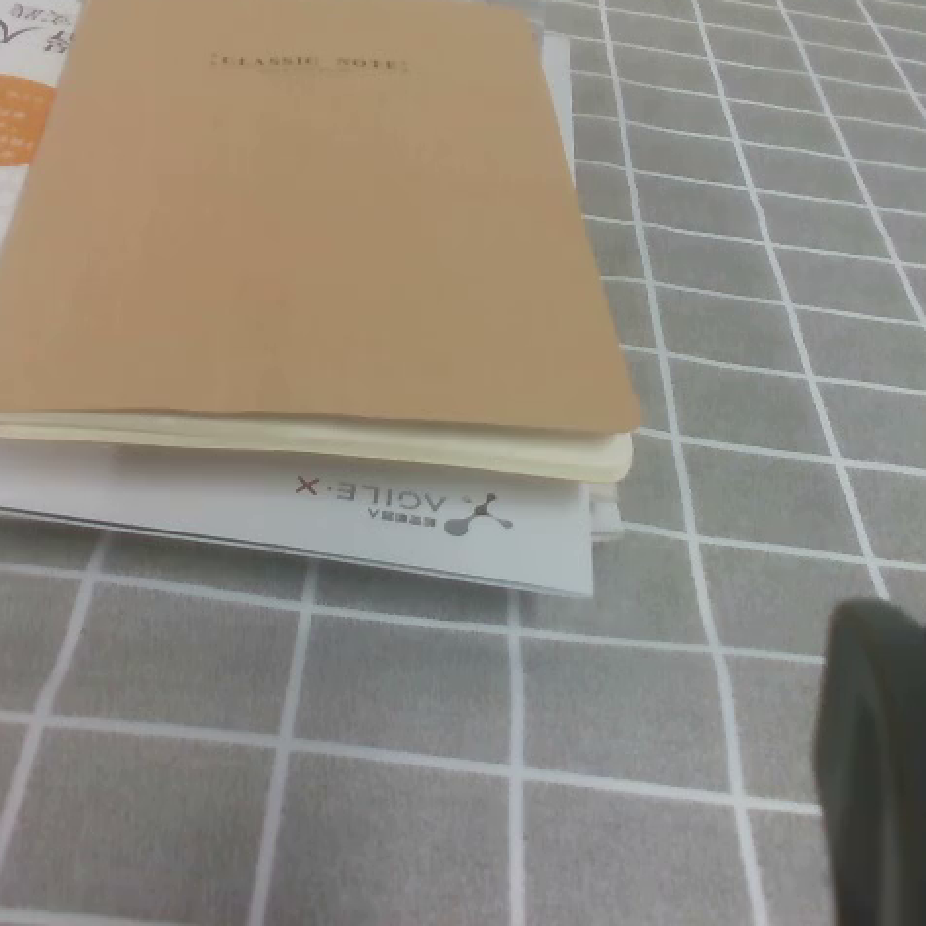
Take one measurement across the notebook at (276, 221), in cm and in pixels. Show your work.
Actual size ≈ 13.8 cm
Edges: (20, 201), (590, 247)
Apparent size = sqrt((590 - 20)^2 + (247 - 201)^2) = 572 px
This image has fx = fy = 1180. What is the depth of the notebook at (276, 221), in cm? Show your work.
Depth = focal length * actual size / apparent size = 1180 * 13.8 / 572 = 28.5 cm
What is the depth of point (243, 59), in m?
0.344
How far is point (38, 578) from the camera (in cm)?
26.3
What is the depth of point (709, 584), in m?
0.294
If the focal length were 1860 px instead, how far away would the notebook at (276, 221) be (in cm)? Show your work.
Depth = focal length * actual size / apparent size = 1860 * 13.8 / 572 = 44.9 cm
